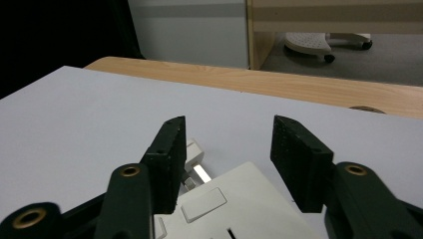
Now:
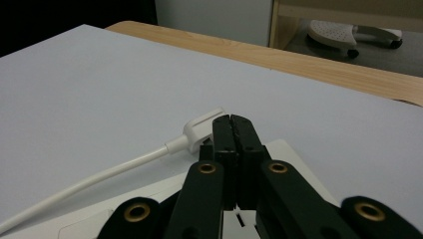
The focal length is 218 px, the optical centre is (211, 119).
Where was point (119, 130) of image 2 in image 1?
[101, 170]
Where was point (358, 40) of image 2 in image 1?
[332, 45]
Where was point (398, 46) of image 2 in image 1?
[369, 47]
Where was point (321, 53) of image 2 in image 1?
[300, 61]
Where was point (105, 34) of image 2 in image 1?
[85, 74]
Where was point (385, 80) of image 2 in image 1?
[347, 88]
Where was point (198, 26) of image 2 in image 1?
[179, 49]
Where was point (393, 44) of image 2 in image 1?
[364, 45]
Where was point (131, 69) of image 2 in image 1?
[111, 106]
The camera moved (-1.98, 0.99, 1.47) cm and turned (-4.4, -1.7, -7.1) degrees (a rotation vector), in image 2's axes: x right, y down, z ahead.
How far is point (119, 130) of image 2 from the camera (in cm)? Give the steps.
Match in image 1: (101, 170)
Lens distortion: small
Without the rotation = (101, 170) rotated by (4.4, 1.7, 7.1) degrees = (106, 139)
Shift in x = 106 - 119 = -13 px
Pixels from centre = 106 - 211 = -105 px
Depth = (focal length · move right - pixels from centre · move ahead) / shift = (218 · (-1.98) - (-105) · 1.47) / (-13) = (-431.64 - (-154.35)) / (-13) = -277.29 / (-13) = 21.3 cm
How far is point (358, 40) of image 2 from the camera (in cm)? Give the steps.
Match in image 1: (332, 45)
Lens distortion: small
Without the rotation = (332, 45) rotated by (4.4, 1.7, 7.1) degrees = (354, 41)
Shift in x = 354 - 358 = -4 px, too small to triangulate
Depth ≈ 163.8 cm
